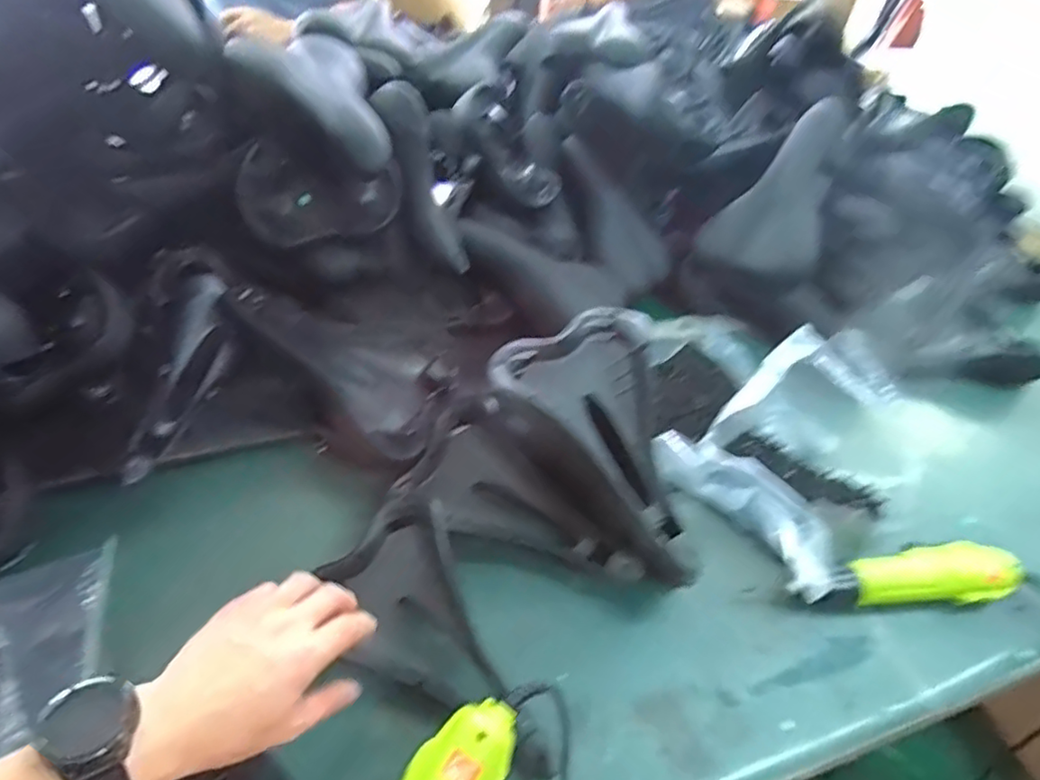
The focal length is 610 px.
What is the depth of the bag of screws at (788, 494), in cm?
65.8
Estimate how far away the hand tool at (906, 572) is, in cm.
60.2
